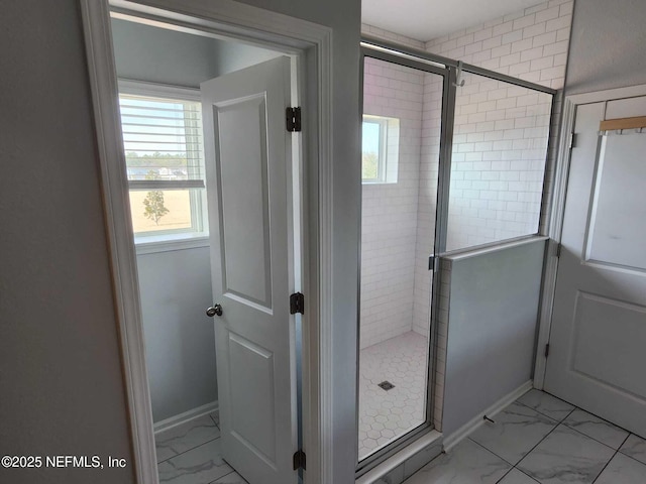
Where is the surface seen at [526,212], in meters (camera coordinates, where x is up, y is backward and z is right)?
(0.22, -2.66, 1.51)

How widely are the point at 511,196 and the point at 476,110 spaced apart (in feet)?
2.49

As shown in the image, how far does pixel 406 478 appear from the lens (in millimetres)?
1899

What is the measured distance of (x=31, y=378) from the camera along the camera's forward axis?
845 millimetres

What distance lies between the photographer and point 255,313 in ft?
5.33

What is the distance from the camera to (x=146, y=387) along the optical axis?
1.01 meters

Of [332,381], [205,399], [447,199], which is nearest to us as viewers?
[332,381]

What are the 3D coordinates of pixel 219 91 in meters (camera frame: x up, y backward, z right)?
(0.68, -1.62, -0.47)

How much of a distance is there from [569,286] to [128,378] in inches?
105

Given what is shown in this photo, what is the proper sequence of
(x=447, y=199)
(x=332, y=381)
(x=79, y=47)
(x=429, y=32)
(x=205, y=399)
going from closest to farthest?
(x=79, y=47) < (x=332, y=381) < (x=447, y=199) < (x=205, y=399) < (x=429, y=32)

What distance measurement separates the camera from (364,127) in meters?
2.94

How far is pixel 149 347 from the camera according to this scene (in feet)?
6.98

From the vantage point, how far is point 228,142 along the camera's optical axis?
1.62m

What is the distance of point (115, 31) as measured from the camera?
1.80 m

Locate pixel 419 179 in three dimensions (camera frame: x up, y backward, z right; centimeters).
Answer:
(53, -309, 83)

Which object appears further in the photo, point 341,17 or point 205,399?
point 205,399

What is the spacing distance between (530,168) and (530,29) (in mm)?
980

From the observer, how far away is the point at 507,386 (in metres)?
2.49

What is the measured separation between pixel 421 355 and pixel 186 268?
2.16 m

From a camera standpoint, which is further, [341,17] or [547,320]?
[547,320]

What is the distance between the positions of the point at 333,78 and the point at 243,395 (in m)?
1.51

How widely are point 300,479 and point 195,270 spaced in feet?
4.20

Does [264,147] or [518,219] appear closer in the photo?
[264,147]
